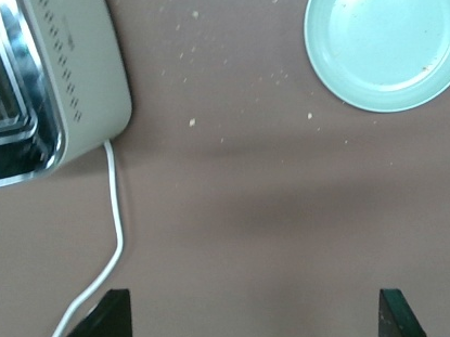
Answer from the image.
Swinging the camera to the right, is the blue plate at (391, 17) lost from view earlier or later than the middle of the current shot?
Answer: later
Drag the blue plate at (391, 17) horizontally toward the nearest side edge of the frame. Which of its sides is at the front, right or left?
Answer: right
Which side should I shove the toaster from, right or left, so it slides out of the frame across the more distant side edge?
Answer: left
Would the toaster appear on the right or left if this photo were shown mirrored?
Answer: right
